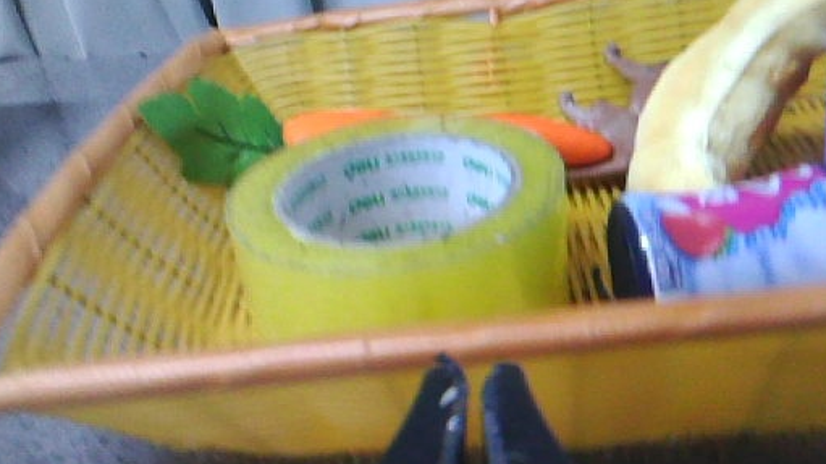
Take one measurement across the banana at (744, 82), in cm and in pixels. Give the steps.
Physical span: about 4.7 cm
Opposite edges: (692, 44), (781, 109)
Span in pixels = sqrt((781 - 692)^2 + (109 - 44)^2) = 110 px
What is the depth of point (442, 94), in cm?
41.5
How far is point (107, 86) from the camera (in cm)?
57.7
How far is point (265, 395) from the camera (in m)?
0.180
